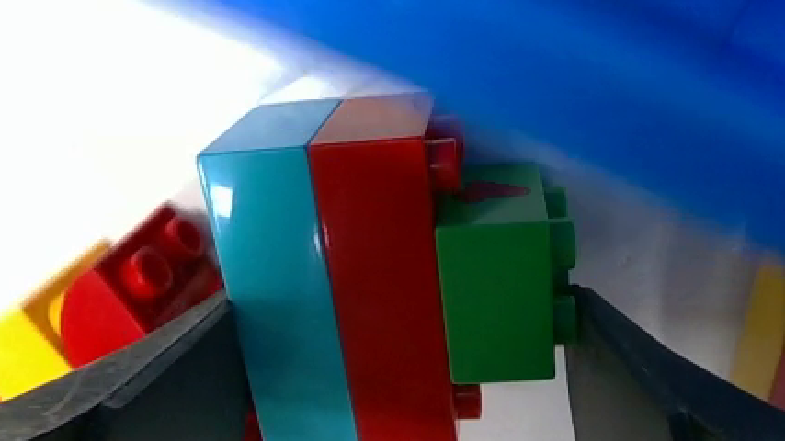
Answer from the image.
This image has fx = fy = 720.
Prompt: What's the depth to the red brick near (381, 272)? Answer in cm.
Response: Estimated at 12.0 centimeters.

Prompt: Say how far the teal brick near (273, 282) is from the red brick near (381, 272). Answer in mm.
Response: Somewhere around 19 millimeters.

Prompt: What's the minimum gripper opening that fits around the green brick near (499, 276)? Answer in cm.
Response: It's about 2.2 centimeters across.

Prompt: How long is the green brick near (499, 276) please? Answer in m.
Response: It comes to about 0.039 meters.

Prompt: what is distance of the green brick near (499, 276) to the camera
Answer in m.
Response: Approximately 0.118 meters.

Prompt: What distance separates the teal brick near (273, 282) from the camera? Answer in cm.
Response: Estimated at 12.3 centimeters.

